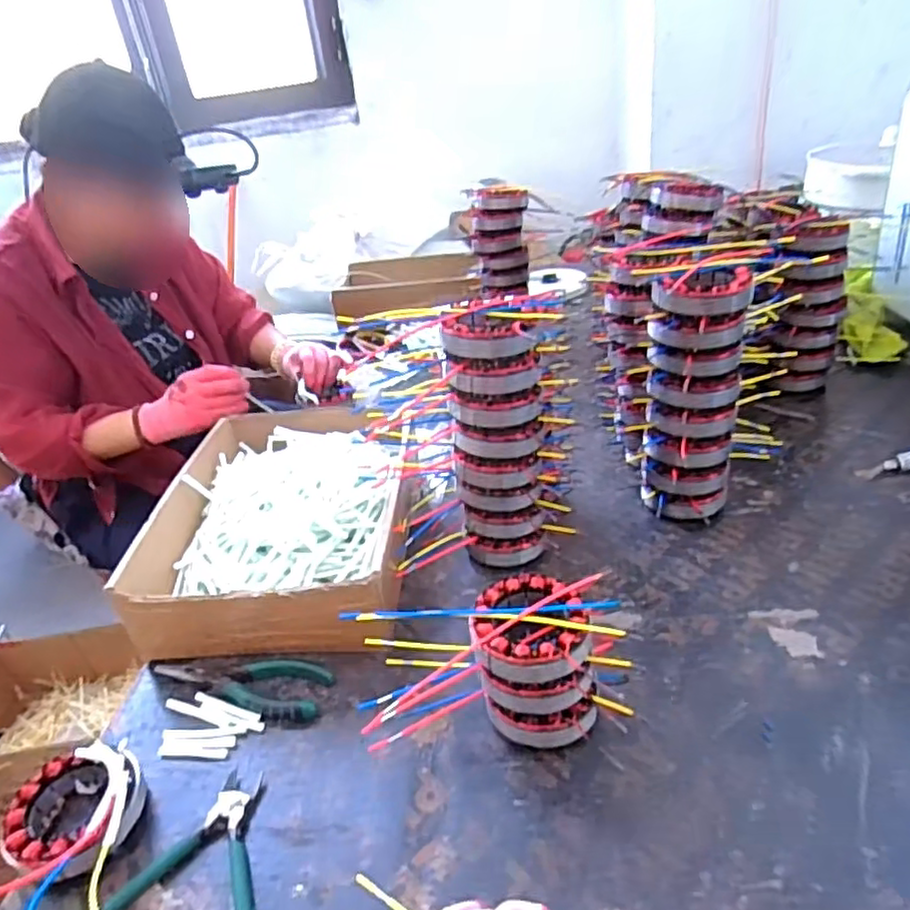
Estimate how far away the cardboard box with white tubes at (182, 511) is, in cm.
72.0
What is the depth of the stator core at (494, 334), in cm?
56.8
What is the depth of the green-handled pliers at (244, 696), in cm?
56.2
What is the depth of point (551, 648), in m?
0.470
